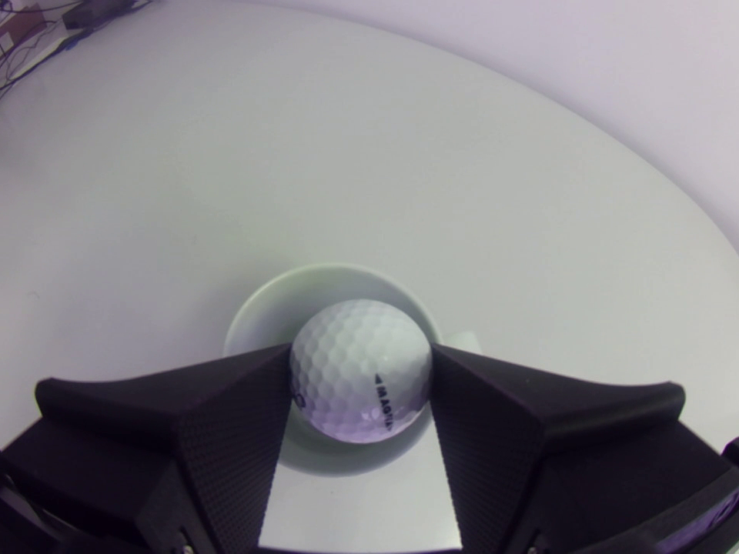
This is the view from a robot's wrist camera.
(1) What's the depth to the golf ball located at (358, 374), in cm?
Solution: 11.2
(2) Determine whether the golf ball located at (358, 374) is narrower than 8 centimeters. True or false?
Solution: True.
